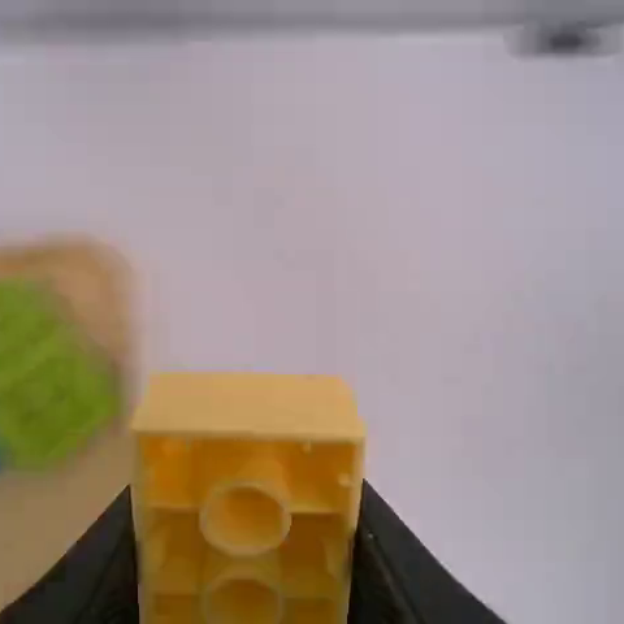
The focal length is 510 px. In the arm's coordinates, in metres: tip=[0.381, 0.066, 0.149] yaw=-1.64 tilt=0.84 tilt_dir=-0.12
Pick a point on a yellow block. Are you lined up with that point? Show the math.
Yellow block: at (248, 407)
Going straight down, the gripper lands at: (246, 501)
Error right in the image ≈ -0.001 m
Error up in the image ≈ 0.014 m
Image right, in the arm's axes = (cos(yaw), sin(yaw)) = (cos(-1.64), sin(-1.64)) = (-0.069, -0.998)
Image up, in the arm's axes = (-sin(yaw), cos(yaw)) = (0.998, -0.069)
Move = error right × image right + error up × image up = -0.001 × (-0.069, -0.998) + 0.014 × (0.998, -0.069) = (0.014, 0.000) m
Target = tip + move = (0.381, 0.066) + (0.014, 0.000) = (0.395, 0.066) m
Length of the move = √(0.014² + 0.000²) = 0.014 m
Lined up (within 0.02 m)? 0.014 < 0.02, so yes
